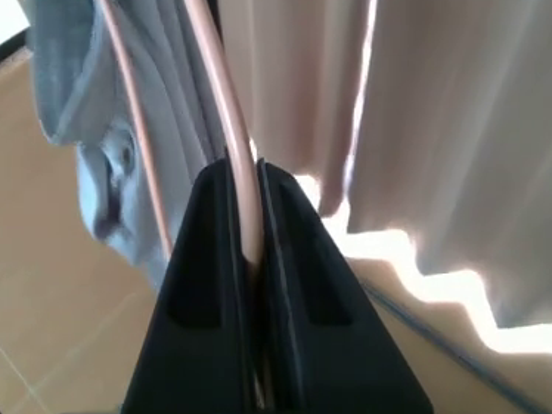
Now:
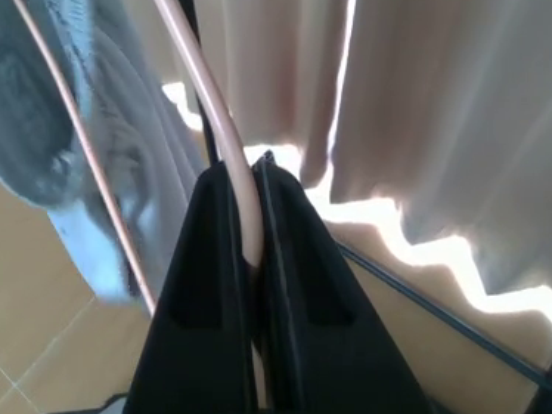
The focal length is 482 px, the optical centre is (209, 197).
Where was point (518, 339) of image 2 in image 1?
[530, 382]
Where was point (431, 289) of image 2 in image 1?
[445, 327]
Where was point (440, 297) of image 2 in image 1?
[453, 336]
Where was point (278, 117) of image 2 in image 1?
[297, 148]
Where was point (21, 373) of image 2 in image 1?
[39, 380]
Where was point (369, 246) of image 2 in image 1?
[383, 280]
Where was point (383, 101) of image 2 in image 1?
[397, 137]
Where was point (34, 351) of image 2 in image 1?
[54, 360]
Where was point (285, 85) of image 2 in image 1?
[307, 118]
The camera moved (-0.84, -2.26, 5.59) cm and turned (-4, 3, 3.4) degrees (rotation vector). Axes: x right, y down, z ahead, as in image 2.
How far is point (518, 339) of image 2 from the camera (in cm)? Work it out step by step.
Same point in image 1: (530, 382)
Lens distortion: small
With the camera's turn undone = (530, 382) rotated by (4, -3, -3.4) degrees = (497, 322)
Disparity in x = 497 - 518 = -21 px
Pixels from centre = 497 - 209 = 288 px
Depth = (focal length × move right - pixels from centre × move ahead) / disparity = (482 × (-0.84) - 288 × 5.59) / (-21) = (-404.88 - 1609.92) / (-21) = -2014.8 / (-21) = 95.9 cm
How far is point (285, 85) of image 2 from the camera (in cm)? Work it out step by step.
Same point in image 1: (307, 118)
Lens distortion: small
With the camera's turn undone = (307, 118) rotated by (4, -3, -3.4) degrees = (276, 79)
Disparity in x = 276 - 285 = -9 px, too small to triangulate
Estimated depth ≈ 91.7 cm
